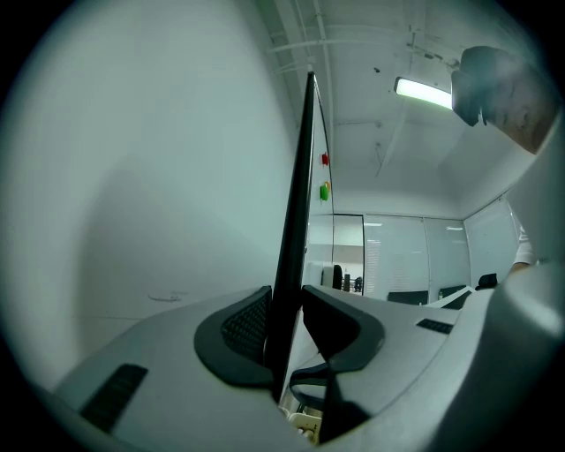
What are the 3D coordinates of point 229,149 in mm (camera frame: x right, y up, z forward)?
(-289, 399, 628)

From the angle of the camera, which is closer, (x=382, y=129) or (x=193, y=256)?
(x=193, y=256)

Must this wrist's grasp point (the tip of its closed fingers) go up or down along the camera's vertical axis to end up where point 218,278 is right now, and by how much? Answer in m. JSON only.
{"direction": "down", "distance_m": 0.205}

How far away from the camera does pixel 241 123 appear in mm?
689

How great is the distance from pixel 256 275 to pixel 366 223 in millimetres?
2194

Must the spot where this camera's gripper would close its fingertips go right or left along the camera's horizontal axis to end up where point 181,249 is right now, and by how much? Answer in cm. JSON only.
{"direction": "left", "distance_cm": 37.0}

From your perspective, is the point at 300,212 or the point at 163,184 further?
the point at 163,184

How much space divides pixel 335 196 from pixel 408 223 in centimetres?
156.1

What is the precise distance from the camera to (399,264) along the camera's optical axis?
1.846 m

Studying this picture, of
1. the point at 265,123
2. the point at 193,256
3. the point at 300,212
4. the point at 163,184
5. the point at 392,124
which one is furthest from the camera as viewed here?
the point at 392,124

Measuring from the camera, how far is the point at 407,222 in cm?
200.9

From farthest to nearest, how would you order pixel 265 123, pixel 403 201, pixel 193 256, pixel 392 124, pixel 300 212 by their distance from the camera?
pixel 403 201 → pixel 392 124 → pixel 265 123 → pixel 193 256 → pixel 300 212

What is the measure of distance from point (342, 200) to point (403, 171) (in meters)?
1.739

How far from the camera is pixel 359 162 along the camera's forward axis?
101.09 inches

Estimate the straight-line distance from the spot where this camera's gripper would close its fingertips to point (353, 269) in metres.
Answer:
3.293

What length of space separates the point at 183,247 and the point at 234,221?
32.0 cm

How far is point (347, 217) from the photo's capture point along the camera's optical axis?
244.7cm

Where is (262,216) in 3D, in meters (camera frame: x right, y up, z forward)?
(-0.163, 0.057, 1.003)

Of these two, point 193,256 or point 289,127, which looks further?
point 289,127

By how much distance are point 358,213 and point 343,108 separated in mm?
1867

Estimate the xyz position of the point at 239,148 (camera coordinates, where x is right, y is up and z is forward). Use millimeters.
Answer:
(-261, 446, 703)

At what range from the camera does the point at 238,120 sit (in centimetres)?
66.5

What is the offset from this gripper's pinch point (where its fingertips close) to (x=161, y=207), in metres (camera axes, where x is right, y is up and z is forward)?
(-0.393, 0.108, 0.221)

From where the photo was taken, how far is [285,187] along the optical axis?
151.8 cm

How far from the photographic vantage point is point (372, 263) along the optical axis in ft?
6.440

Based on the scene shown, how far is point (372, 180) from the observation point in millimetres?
2474

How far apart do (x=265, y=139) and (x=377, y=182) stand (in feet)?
8.482
